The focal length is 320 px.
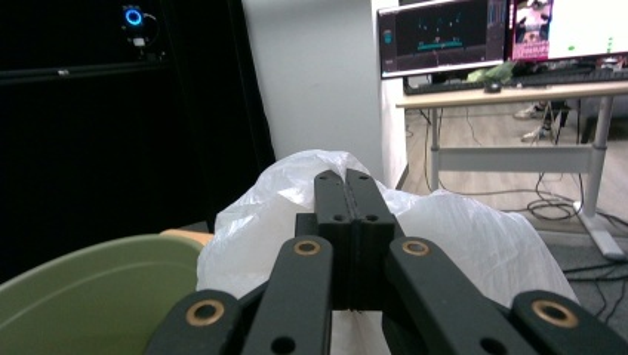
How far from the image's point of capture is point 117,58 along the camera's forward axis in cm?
138.5

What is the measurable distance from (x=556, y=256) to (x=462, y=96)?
846 mm

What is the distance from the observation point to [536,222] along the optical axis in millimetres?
1701

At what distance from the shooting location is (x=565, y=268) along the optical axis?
4.512 ft

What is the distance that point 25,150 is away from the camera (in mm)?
1140

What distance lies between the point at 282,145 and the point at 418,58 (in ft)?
3.111

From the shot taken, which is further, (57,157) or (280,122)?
(280,122)

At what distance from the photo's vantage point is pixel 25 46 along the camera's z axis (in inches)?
43.79

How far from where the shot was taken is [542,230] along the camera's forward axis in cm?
163.5

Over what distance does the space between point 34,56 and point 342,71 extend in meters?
1.323

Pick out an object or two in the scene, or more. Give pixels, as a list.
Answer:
- bag (474, 237)

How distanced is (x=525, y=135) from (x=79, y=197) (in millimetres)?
3376

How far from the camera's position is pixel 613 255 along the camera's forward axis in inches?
53.83

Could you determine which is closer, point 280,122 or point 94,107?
point 94,107

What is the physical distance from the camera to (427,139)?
3.336 m

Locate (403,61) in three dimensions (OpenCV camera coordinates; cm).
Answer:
(48.0, -61.5, 170.8)

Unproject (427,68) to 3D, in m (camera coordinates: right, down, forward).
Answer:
(0.599, -0.570, 1.688)

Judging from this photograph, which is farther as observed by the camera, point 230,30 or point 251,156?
point 251,156
